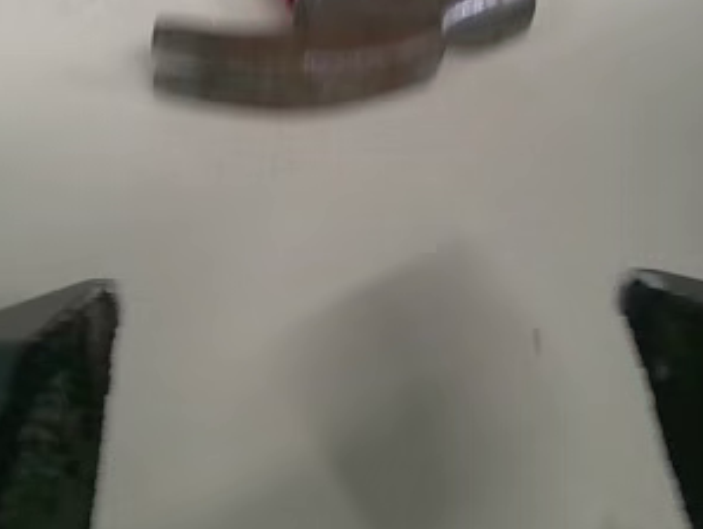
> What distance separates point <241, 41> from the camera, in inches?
6 in
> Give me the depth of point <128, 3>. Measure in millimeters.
170 mm
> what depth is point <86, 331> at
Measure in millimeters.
91 mm
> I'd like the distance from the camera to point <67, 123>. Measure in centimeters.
15 cm
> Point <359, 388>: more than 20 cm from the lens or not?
no
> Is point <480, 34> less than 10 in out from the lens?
yes
